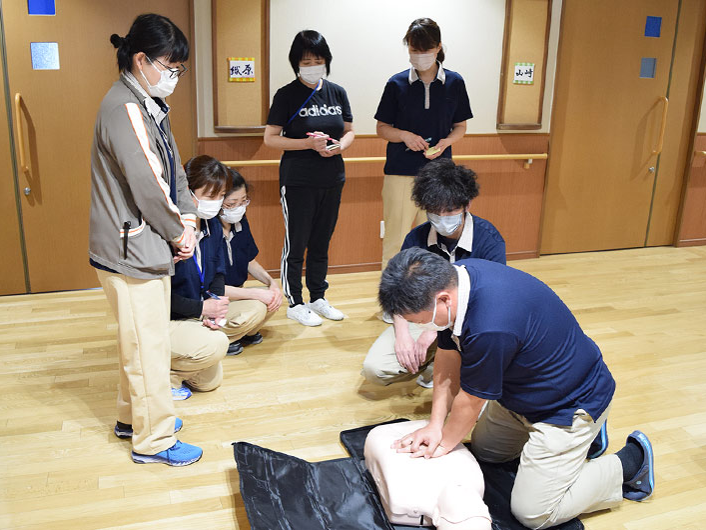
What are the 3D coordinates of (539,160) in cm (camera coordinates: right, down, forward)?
(138, -77, 472)

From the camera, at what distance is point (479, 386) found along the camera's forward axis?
5.81 ft

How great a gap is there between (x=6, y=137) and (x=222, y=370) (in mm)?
1942

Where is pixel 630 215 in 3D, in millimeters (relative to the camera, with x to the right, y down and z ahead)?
(2237, -398, 5149)

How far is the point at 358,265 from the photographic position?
4418 mm

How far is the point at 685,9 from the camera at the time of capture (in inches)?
191

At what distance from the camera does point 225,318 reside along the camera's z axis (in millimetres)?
2714

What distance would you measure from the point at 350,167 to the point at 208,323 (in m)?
1.92

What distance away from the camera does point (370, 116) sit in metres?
4.18

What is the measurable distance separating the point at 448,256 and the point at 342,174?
3.72ft

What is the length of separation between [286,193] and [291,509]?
1.87 metres

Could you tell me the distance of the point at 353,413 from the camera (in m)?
2.62

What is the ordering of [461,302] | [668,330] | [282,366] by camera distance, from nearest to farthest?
[461,302] → [282,366] → [668,330]

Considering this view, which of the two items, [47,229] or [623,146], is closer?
[47,229]

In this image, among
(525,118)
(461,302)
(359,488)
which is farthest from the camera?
(525,118)

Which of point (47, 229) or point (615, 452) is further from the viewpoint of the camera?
point (47, 229)

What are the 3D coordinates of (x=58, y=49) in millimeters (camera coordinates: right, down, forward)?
(-1625, -1187, 3507)

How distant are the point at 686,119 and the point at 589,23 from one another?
122cm

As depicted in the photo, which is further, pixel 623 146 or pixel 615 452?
pixel 623 146

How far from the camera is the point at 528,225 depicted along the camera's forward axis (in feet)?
15.8

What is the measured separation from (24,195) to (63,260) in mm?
432

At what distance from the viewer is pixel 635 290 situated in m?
4.22

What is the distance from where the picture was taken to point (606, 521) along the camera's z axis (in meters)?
2.04
